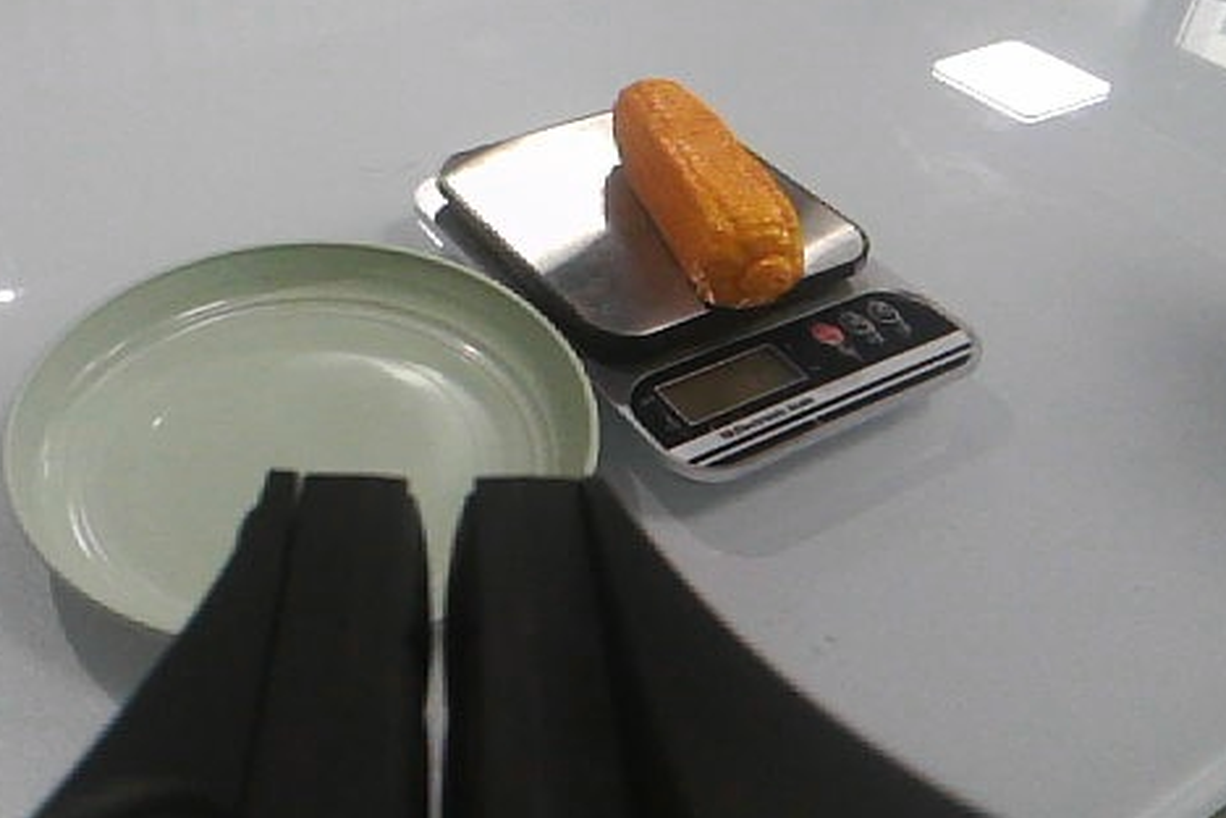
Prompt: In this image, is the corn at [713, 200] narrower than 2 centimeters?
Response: No.

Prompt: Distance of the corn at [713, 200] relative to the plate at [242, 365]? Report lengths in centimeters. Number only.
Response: 18.6

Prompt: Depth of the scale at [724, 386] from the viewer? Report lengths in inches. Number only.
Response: 18.1

